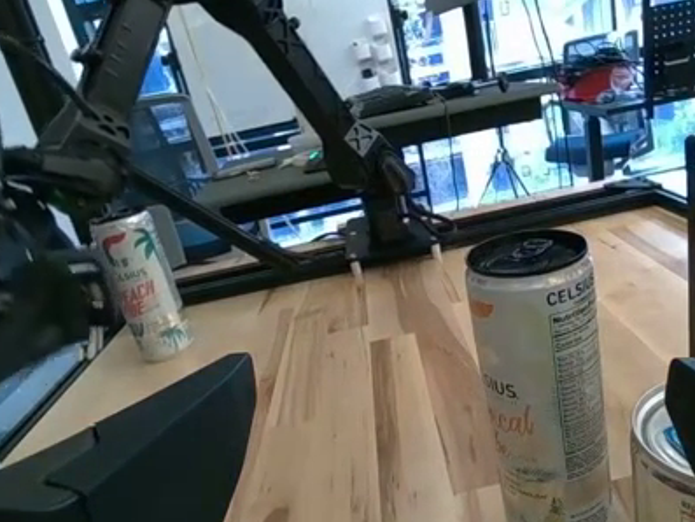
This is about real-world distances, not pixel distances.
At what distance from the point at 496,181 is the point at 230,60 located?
169.4 cm

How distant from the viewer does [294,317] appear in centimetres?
66.3

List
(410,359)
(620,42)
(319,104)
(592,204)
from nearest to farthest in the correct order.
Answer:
(410,359) → (319,104) → (592,204) → (620,42)

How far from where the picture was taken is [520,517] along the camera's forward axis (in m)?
0.276

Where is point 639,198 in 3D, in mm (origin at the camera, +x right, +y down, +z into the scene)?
(409, -88, 750)

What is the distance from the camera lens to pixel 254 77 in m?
3.405

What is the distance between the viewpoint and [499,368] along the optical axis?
244mm

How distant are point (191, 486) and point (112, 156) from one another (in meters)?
0.457

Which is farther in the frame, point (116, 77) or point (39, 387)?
point (39, 387)

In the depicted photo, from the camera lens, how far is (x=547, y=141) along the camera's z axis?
10.803 feet

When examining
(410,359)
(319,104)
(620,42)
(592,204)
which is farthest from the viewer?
(620,42)

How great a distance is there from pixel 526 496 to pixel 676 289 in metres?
0.334

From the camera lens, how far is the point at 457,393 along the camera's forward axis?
0.433m

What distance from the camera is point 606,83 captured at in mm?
2531

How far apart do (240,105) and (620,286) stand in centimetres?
320.1

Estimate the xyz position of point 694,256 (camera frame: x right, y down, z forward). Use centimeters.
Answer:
(19.4, -0.3, 29.5)

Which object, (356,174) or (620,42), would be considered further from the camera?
(620,42)

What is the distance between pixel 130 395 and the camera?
56.9 cm

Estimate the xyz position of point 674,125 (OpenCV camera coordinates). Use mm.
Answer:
(1734, -723, 2823)

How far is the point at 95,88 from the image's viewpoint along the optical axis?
0.498 metres

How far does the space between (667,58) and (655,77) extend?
0.084m

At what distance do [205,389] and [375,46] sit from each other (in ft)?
11.097

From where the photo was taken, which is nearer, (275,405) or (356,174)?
(275,405)
